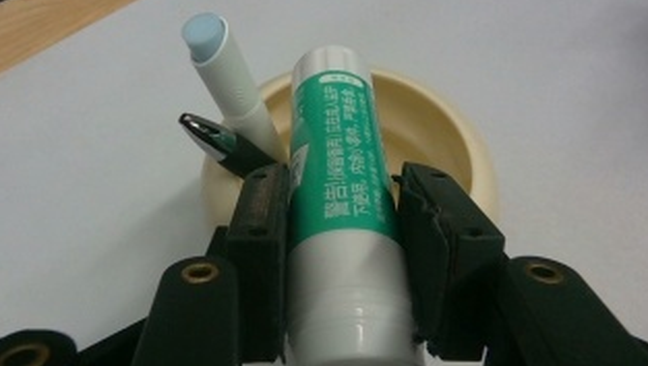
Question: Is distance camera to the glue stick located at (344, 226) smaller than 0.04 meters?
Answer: No.

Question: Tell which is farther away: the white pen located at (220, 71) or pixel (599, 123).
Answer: Pixel (599, 123).

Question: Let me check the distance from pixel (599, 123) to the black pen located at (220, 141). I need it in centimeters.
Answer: 26.8 centimeters.

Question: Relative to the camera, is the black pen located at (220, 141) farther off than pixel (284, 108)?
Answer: No.

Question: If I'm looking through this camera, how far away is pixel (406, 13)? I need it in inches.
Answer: 13.4 inches.

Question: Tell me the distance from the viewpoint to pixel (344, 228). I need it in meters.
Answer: 0.089 meters.

